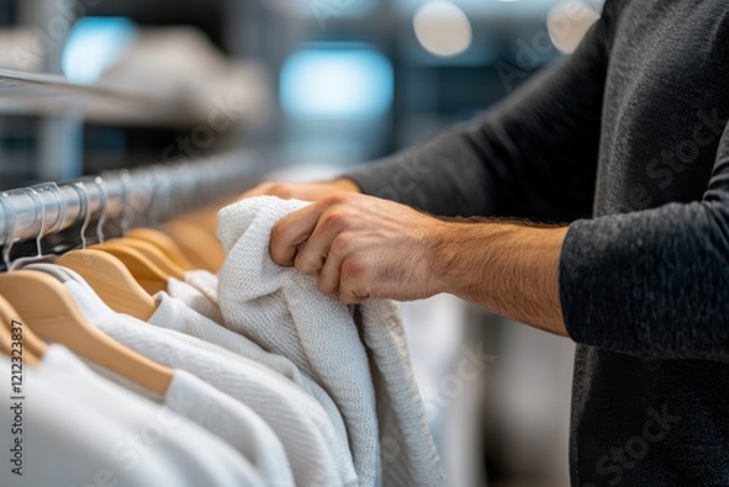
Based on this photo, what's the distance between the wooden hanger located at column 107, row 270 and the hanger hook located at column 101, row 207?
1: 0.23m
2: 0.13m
1
